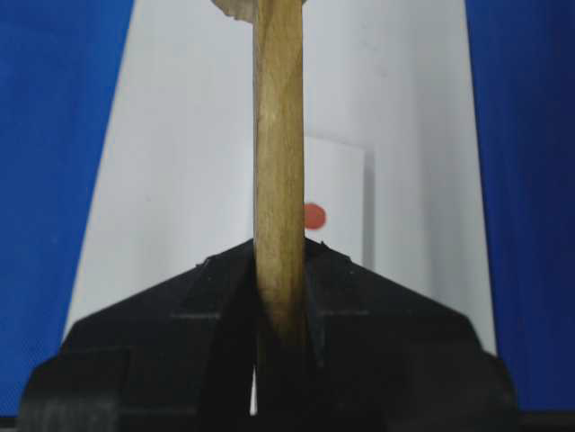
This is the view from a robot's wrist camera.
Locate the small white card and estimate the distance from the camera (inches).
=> (341, 207), 13 inches
